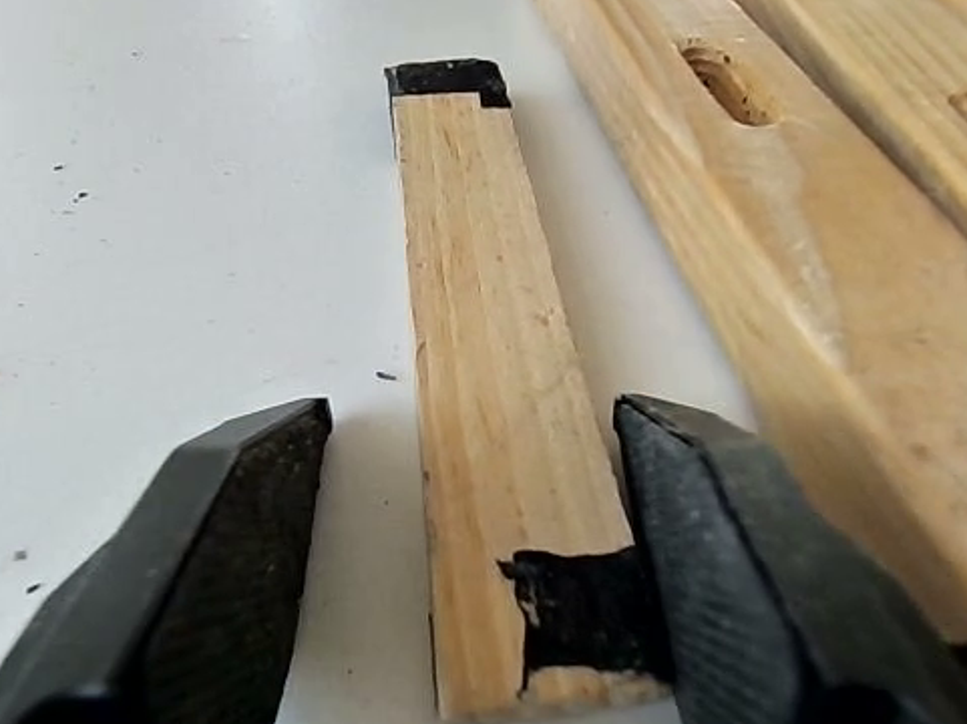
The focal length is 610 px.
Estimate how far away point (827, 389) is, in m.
0.09
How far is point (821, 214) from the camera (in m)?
0.11
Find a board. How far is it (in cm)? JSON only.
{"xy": [915, 397], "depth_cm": 8.4}
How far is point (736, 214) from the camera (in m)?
0.11
